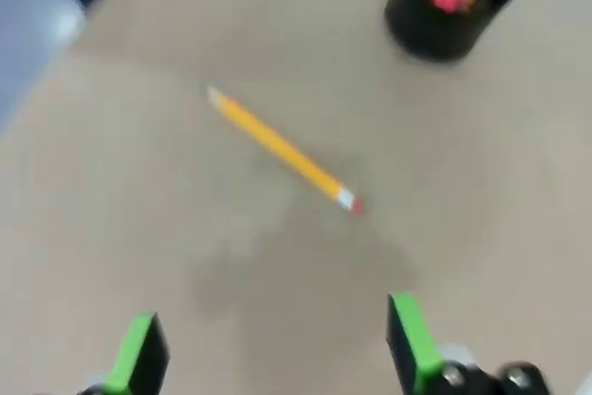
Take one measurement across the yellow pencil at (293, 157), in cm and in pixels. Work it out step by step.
Real size ~ 15.5 cm
Edge pixels: (208, 91), (361, 209)
Apparent size = sqrt((361 - 208)**2 + (209 - 91)**2) = 193 px
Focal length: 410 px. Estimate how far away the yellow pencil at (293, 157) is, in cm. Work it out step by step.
Depth = focal length * real size / apparent size = 410 * 15.5 / 193 = 32.9 cm
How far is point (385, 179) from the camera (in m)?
0.309
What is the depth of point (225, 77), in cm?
32.9
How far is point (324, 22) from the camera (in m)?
0.321
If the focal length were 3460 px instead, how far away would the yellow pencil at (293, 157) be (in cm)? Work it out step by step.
Depth = focal length * real size / apparent size = 3460 * 15.5 / 193 = 277.9 cm
